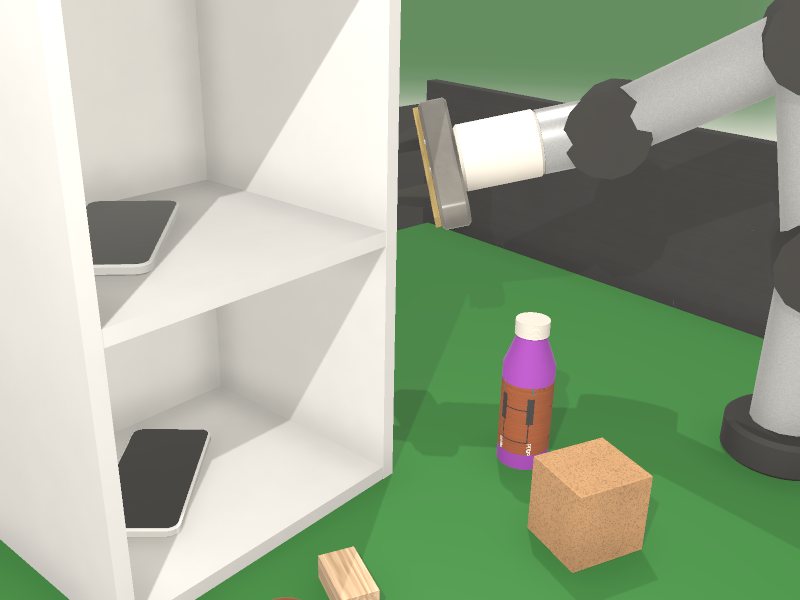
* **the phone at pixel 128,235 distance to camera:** 25.0 inches
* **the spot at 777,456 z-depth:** 30.3 inches
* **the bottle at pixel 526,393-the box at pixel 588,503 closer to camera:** the box
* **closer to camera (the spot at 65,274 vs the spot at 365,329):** the spot at 65,274
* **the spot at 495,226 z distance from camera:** 52.7 inches
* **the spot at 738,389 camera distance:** 36.7 inches
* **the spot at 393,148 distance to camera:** 26.0 inches
